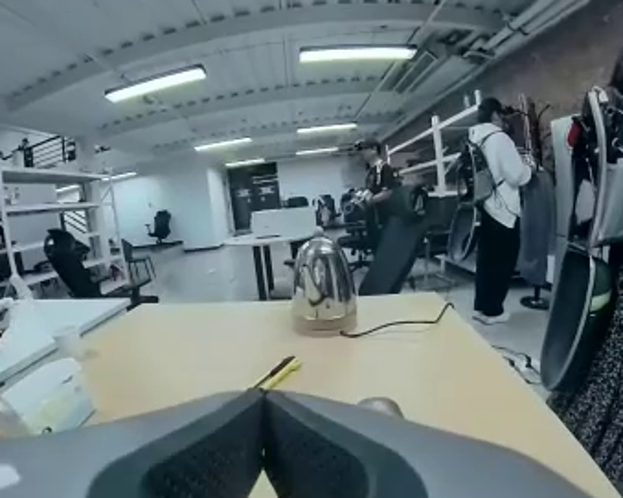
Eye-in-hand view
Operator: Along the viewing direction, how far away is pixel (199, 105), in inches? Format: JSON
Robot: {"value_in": 154.0}
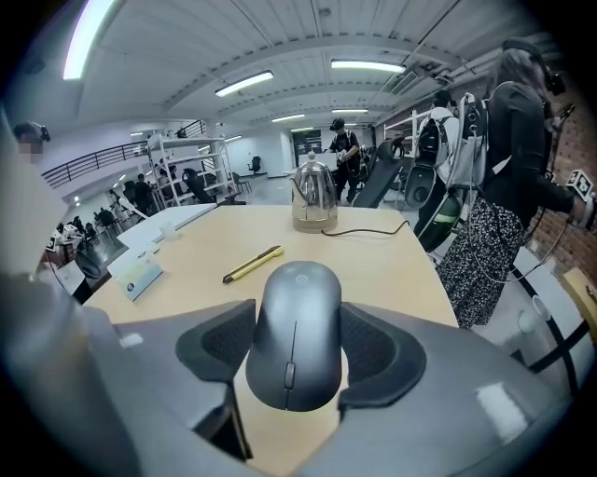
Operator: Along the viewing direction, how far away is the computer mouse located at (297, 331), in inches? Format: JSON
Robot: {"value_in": 3.1}
